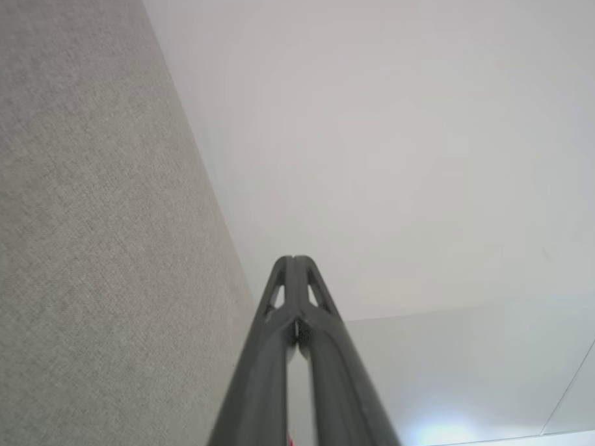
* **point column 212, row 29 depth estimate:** 49.4 centimetres
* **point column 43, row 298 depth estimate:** 16.0 centimetres
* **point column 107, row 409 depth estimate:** 19.3 centimetres
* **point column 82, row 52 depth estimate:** 21.1 centimetres
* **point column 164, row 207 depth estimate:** 28.5 centimetres
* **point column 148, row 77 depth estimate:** 30.1 centimetres
